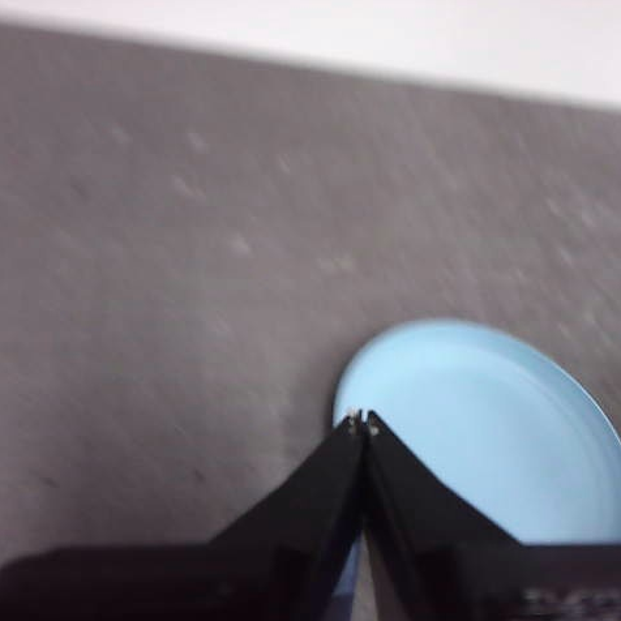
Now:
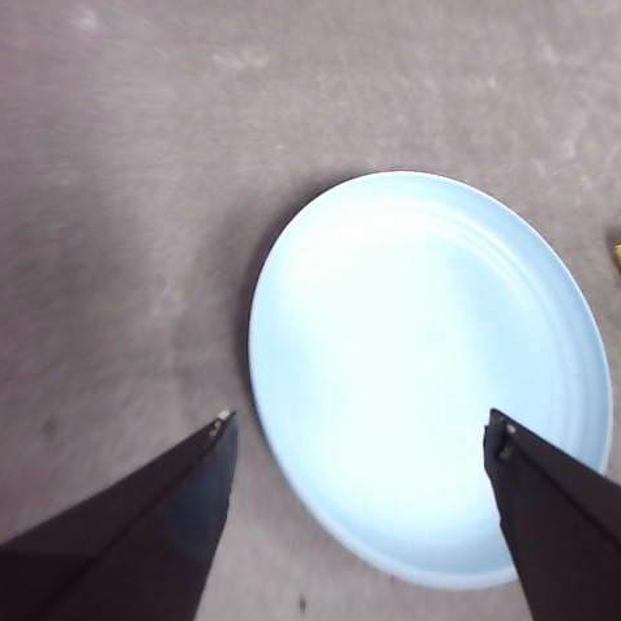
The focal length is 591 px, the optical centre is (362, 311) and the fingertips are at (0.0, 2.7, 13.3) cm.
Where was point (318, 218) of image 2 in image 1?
[381, 350]
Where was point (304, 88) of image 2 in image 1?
[377, 279]
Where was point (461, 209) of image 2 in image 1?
[496, 350]
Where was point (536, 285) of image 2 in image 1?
[568, 411]
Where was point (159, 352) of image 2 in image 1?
[274, 437]
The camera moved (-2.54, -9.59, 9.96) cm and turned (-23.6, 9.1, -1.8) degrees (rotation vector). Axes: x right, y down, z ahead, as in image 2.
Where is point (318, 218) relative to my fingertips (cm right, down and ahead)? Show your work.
In image 1: (381, 350)
Lens distortion: small
With the camera's turn undone = (381, 350) rotated by (23.6, -9.1, 1.8) degrees = (286, 96)
Shift in y = 96 − 218 = -122 px
Pixels from centre = 96 − 311 = -215 px
Depth = (focal length × move down − pixels from centre × move ahead) / shift = (591 × (-9.59) − (-215) × 9.96) / (-122) = (-5667.69 − (-2141.4)) / (-122) = -3526.29 / (-122) = 28.9 cm
Right of the camera = (x − centre x) × depth / focal length = (318 − 362) × 28.9 / 591 = -2.2 cm
Down from the camera = (y − centre y) × depth / focal length = (218 − 311) × 28.9 / 591 = -4.5 cm
Offset = (right, down, depth) − fingertips = (-2.2, -4.5, 28.9) − (0.0, 2.7, 13.3) = (-2.2, -7.2, 15.6) cm
Between the fingers? no
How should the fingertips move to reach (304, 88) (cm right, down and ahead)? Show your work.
In image 1: (377, 279)
Lens distortion: small
With the camera's turn undone = (377, 279) rotated by (23.6, -9.1, 1.8) degrees = (283, 11)
Shift in y = 11 − 88 = -77 px
Pixels from centre = 11 − 311 = -300 px
Depth = (focal length × move down − pixels from centre × move ahead) / shift = (591 × (-9.59) − (-300) × 9.96) / (-77) = (-5667.69 − (-2988)) / (-77) = -2679.69 / (-77) = 34.8 cm
Right of the camera = (x − centre x) × depth / focal length = (304 − 362) × 34.8 / 591 = -3.4 cm
Down from the camera = (y − centre y) × depth / focal length = (88 − 311) × 34.8 / 591 = -13.1 cm
Offset = (right, down, depth) − fingertips = (-3.4, -13.1, 34.8) − (0.0, 2.7, 13.3) = (-3.4, -15.8, 21.5) cm
Between the fingers? no
